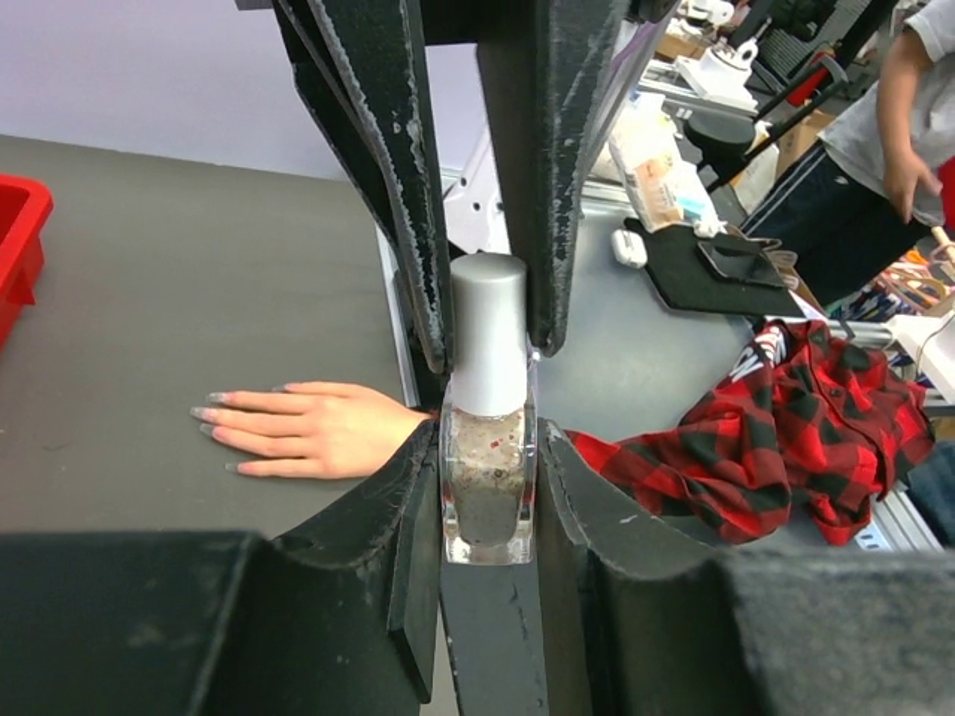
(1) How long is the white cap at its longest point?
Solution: 3.2 cm
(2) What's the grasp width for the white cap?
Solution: 1.3 cm
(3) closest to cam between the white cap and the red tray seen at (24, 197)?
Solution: the white cap
